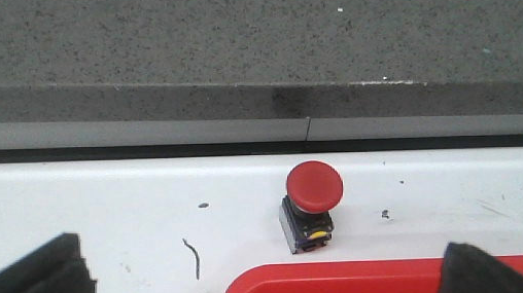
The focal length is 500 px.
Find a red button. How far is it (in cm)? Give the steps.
Location: (315, 187)
Endpoints: (286, 186), (342, 186)
Span in the image = 342 - 286 = 56 px
Real span: about 3.7 cm
Distance = focal length * real span / span in the image = 500 * 3.7 / 56 = 33.0 cm
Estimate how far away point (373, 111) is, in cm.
38.6
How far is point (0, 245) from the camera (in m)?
0.379
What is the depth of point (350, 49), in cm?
37.8
